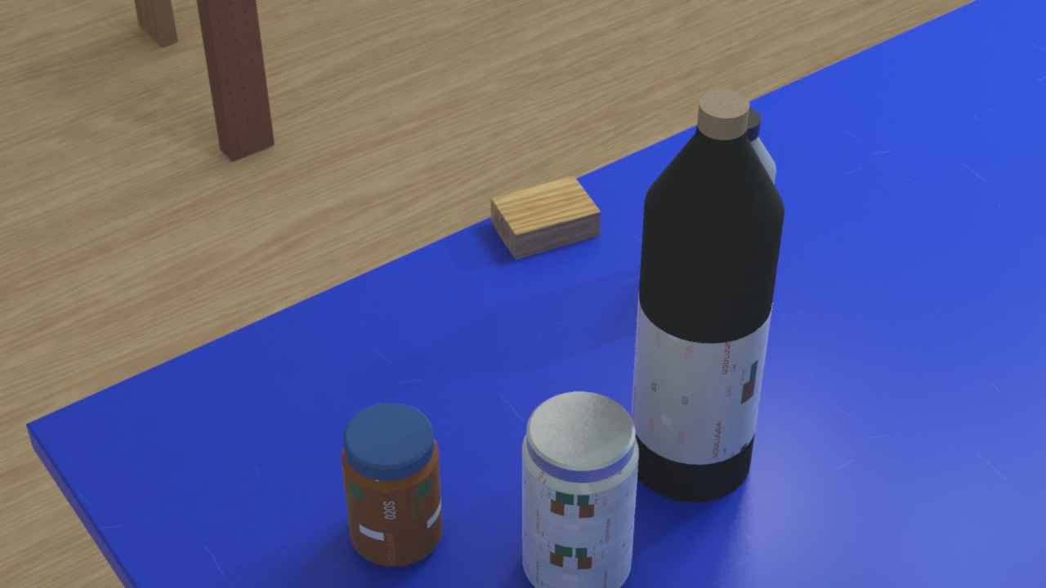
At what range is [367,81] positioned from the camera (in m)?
2.690

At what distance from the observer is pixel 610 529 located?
1.031 meters

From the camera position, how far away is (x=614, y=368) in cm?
124.5

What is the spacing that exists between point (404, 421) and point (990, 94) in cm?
73.5

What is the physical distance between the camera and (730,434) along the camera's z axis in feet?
3.628

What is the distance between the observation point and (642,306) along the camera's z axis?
1.063 m

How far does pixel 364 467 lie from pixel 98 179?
1.584 metres

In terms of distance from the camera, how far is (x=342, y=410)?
121.3 cm

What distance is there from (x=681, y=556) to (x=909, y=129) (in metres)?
0.547

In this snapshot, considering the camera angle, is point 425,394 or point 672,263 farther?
point 425,394

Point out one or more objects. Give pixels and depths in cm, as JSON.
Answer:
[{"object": "jar", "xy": [578, 492], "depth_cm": 100.0}]

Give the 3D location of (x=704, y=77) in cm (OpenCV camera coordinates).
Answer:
(30.2, -36.0, 269.7)

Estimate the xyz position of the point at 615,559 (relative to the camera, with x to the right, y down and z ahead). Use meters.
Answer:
(0.060, 0.173, 1.056)

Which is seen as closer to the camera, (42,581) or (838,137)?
(838,137)

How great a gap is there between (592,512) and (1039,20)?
0.861 meters

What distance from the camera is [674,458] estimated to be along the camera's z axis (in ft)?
3.671

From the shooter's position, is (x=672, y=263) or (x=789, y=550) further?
(x=789, y=550)

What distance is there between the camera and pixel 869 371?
124.2cm
